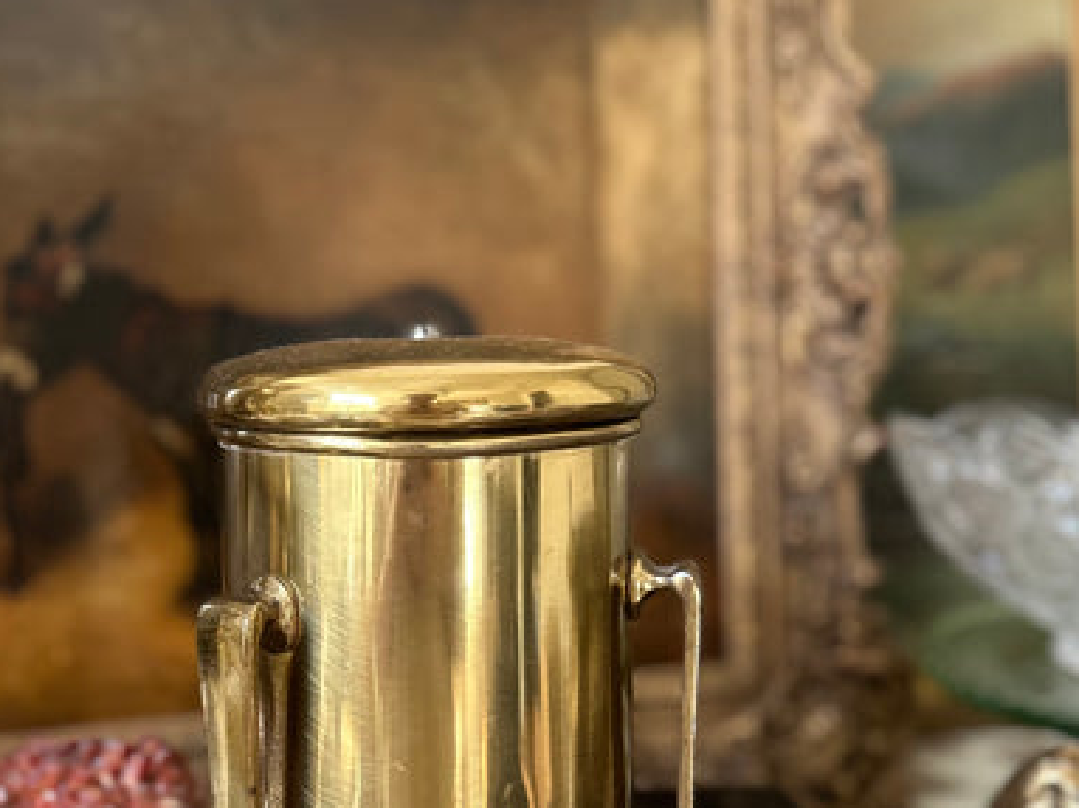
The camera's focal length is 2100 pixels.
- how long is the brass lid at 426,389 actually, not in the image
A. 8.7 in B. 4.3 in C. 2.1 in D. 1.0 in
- B.
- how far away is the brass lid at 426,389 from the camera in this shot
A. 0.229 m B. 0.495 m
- B.
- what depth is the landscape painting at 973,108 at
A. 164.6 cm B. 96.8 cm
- B.
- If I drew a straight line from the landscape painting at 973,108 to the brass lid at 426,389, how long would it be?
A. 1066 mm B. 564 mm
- B.
